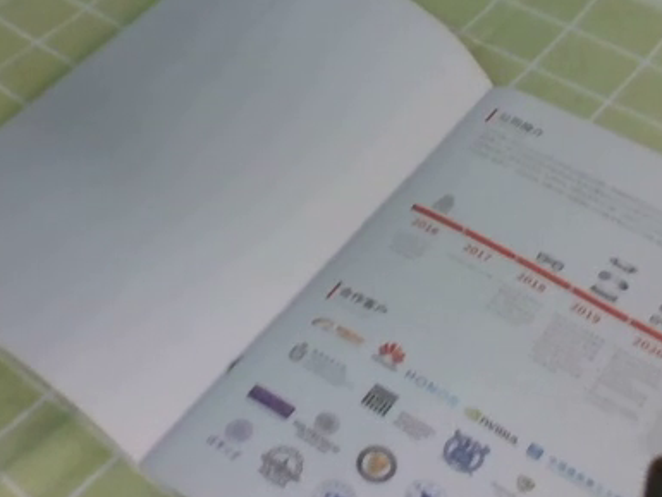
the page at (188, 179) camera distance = 0.54m.
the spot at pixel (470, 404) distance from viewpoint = 0.45m.
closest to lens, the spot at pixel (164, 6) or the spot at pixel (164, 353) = The spot at pixel (164, 353).
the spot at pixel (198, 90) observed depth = 0.59m.
